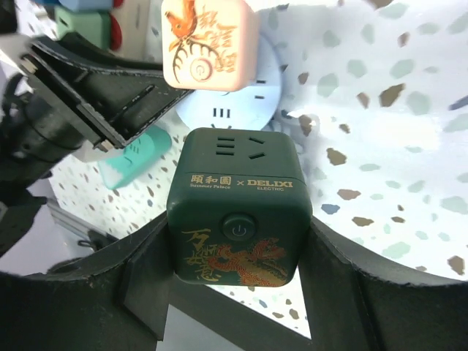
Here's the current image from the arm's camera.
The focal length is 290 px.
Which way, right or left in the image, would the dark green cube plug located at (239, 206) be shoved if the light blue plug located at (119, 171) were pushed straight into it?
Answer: Right.
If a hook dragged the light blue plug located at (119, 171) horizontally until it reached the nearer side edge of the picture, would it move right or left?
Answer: Left.
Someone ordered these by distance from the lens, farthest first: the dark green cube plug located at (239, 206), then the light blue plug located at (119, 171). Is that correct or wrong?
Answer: Wrong.
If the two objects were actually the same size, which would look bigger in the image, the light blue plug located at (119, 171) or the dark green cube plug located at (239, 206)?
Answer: The dark green cube plug.
